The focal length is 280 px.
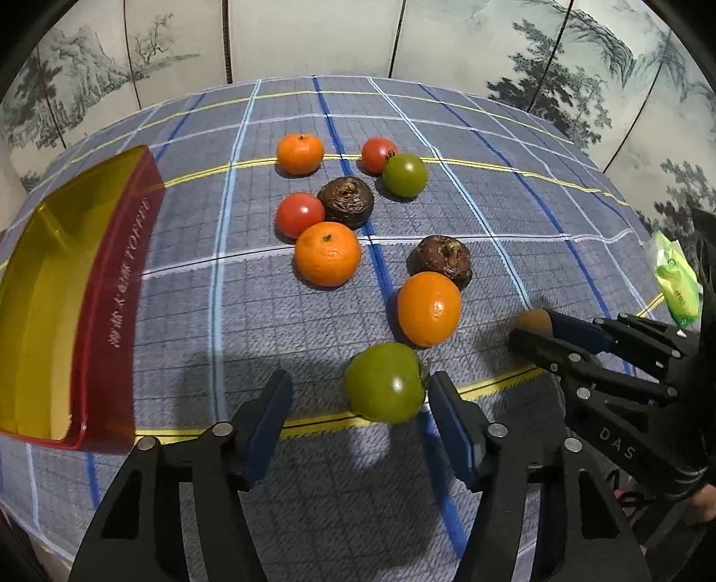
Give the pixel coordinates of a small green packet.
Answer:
(675, 286)

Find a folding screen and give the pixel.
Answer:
[447,40]

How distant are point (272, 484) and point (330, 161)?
0.24 meters

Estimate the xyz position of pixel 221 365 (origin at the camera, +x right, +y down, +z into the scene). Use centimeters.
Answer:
(-7.2, 3.3, 12.9)

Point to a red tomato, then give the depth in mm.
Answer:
(298, 215), 153 mm

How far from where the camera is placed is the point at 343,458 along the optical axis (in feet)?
0.38

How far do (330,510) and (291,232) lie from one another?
0.15m

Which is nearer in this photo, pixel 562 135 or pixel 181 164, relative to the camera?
pixel 181 164

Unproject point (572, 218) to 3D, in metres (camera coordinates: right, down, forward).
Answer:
(0.254, -0.101, 0.242)

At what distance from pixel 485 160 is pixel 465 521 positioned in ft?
1.12

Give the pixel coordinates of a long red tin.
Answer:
(114, 291)

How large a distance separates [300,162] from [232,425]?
190 mm

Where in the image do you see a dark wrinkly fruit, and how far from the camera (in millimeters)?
[442, 259], 152 millimeters

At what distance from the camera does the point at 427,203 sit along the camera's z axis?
8.17 inches

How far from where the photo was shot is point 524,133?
368mm

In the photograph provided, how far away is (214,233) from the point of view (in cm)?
17.0

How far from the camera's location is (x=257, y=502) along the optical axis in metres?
0.10

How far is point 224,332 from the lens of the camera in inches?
5.43

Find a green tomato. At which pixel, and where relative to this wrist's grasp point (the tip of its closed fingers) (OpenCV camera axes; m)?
[384, 382], offset (0.010, -0.003, -0.025)

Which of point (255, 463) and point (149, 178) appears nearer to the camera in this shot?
point (255, 463)

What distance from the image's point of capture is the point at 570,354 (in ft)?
0.35

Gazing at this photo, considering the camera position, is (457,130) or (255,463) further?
(457,130)

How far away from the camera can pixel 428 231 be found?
19.2 centimetres
